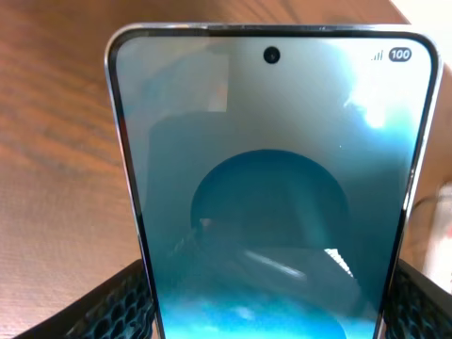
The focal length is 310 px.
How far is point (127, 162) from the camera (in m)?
0.073
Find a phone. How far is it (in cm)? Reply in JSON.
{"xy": [273, 114], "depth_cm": 6.8}
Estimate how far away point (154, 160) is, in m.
0.073
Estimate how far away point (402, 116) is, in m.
0.068
